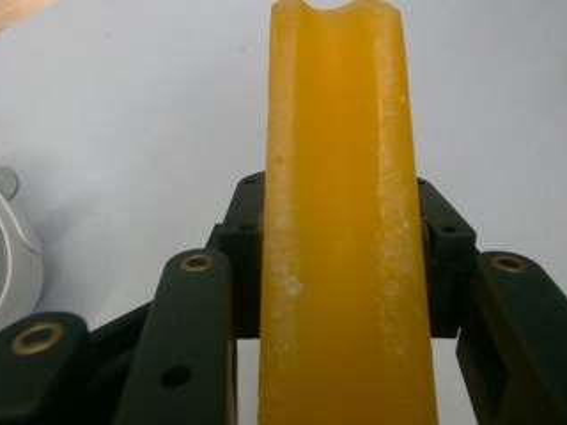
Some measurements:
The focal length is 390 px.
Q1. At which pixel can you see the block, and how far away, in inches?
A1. (339, 133), 3 in

